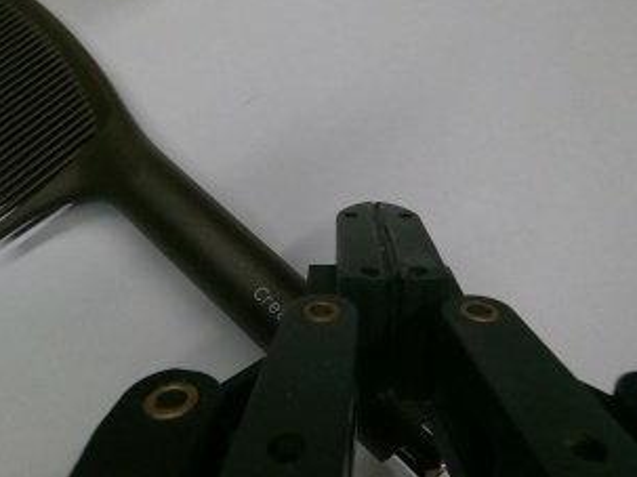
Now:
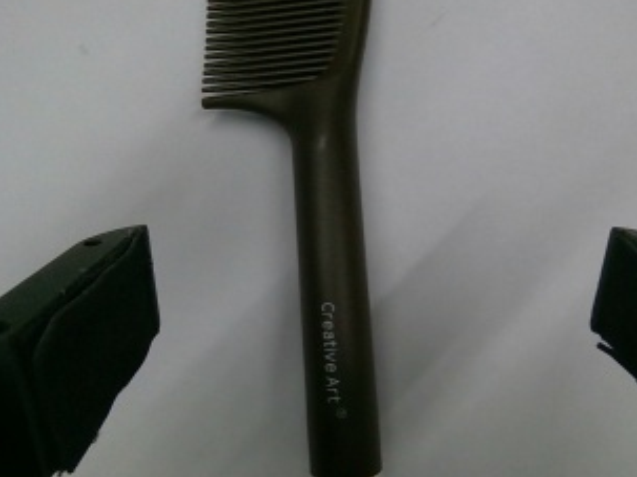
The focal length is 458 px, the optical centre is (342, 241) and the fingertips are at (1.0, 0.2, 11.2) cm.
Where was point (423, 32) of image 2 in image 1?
[236, 111]
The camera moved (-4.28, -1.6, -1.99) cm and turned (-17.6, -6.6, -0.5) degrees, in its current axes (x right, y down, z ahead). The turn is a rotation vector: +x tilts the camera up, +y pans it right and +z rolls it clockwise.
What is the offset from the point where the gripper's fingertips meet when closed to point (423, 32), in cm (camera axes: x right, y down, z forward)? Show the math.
Match in image 1: (236, 111)
Lens distortion: small
With the camera's turn undone = (236, 111) rotated by (17.6, 6.6, 0.5) degrees = (281, -57)
Disparity in x = 281 - 423 = -142 px
Pixels from centre = 281 - 342 = -61 px
Depth = (focal length × move right - pixels from centre × move ahead) / disparity = (458 × (-4.28) - (-61) × (-1.99)) / (-142) = (-1960.24 - 121.39) / (-142) = -2081.63 / (-142) = 14.7 cm
Right of the camera = (x - centre x) × depth / focal length = (423 - 342) × 14.7 / 458 = 2.6 cm
Down from the camera = (y - centre y) × depth / focal length = (32 - 241) × 14.7 / 458 = -6.7 cm
Offset = (right, down, depth) - fingertips = (2.6, -6.7, 14.7) - (1.0, 0.2, 11.2) = (1.6, -6.9, 3.5) cm
Is that point where the fingertips would close? no
